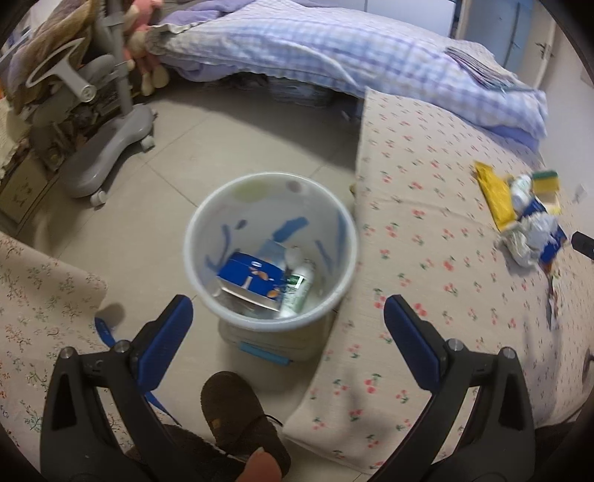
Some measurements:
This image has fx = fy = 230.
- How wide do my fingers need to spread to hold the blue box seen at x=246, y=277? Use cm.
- Close to 9.4 centimetres.
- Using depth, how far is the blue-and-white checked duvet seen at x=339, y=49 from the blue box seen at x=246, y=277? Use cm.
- It comes to 59.9 centimetres.
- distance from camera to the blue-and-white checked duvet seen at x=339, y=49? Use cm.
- 45.0 centimetres, roughly.
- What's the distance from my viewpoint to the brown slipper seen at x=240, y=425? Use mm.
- Roughly 284 millimetres.
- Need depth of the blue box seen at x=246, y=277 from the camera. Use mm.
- Its depth is about 322 millimetres.
